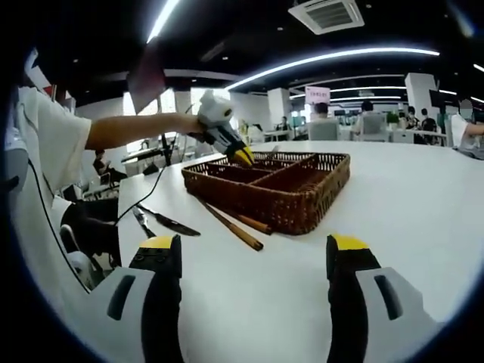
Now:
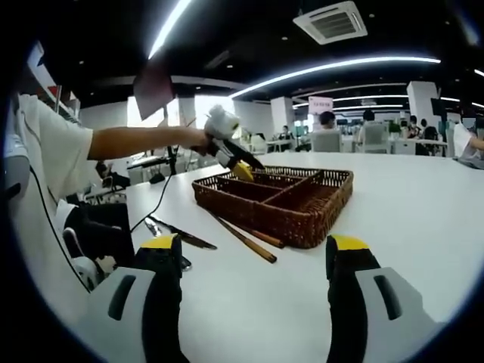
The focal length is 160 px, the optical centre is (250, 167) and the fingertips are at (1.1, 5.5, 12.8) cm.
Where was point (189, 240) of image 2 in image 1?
[173, 227]
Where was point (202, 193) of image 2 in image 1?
[191, 180]
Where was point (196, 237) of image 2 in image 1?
[181, 224]
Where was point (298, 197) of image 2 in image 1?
[289, 181]
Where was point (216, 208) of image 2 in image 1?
[204, 194]
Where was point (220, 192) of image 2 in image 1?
[208, 176]
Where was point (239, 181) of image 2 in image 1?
[229, 166]
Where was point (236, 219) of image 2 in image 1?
[223, 204]
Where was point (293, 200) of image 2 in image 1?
[283, 184]
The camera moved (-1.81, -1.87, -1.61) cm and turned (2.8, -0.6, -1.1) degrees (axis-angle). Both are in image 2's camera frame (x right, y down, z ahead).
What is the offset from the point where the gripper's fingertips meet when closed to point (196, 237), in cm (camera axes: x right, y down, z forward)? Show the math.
In image 1: (181, 224)
Lens distortion: too large to triangulate
Estimated depth ~ 23.3 cm
Right of the camera ~ -8.9 cm
Down from the camera ~ 11.5 cm
Offset = (right, down, depth) - fingertips = (-8.9, 11.5, 23.3) - (1.1, 5.5, 12.8) = (-10.0, 6.0, 10.5) cm
Would the fingertips close on that exact spot? no
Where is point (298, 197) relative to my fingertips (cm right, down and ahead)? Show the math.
In image 1: (289, 181)
Lens distortion: small
With the camera's turn undone = (289, 181) rotated by (-2.8, 0.6, 1.1) degrees = (291, 190)
Shift in x = 291 - 298 = -7 px, too small to triangulate
Estimated depth ~ 31.4 cm
Right of the camera ~ 9.7 cm
Down from the camera ~ 6.1 cm
Offset = (right, down, depth) - fingertips = (9.7, 6.1, 31.4) - (1.1, 5.5, 12.8) = (8.6, 0.6, 18.6) cm
Would the fingertips close on that exact spot? no
